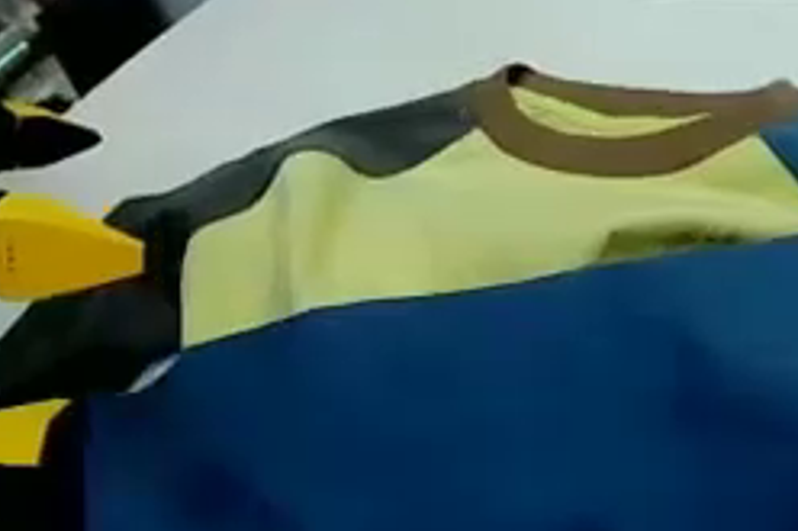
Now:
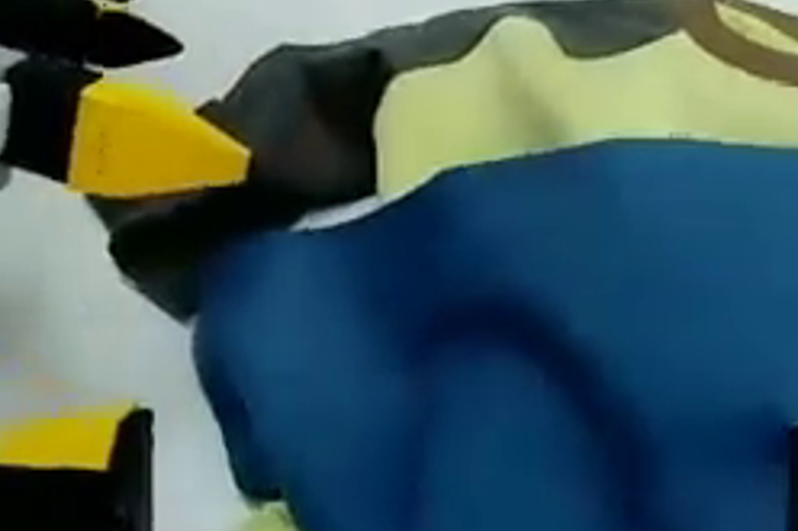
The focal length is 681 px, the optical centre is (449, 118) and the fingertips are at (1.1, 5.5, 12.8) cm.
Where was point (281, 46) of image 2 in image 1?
[126, 200]
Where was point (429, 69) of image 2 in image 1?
[224, 220]
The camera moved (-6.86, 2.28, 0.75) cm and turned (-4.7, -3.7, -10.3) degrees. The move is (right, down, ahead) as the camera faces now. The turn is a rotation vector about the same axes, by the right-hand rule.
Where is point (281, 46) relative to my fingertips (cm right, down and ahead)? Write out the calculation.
In image 1: (126, 200)
Lens distortion: too large to triangulate
Depth ≈ 34.7 cm
Right of the camera ≈ -8.8 cm
Down from the camera ≈ -3.7 cm
From the fingertips = (right, down, depth) − fingertips = (-8.8, -3.7, 34.7) − (1.1, 5.5, 12.8) = (-9.9, -9.2, 21.9) cm
Between the fingers? no
